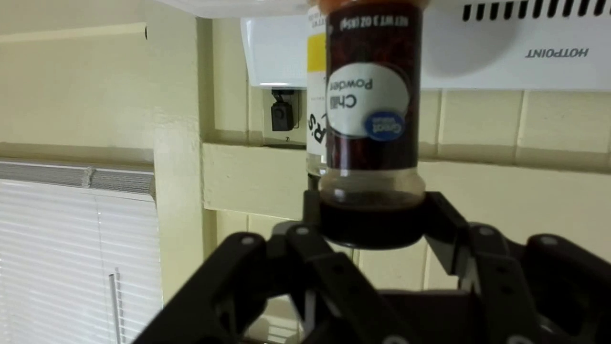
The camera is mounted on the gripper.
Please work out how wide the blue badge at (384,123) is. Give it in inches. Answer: I'd say 0.7 in.
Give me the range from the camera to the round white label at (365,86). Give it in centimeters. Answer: Approximately 14.6 cm.
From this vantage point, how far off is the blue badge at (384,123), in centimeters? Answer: 14.7 cm.
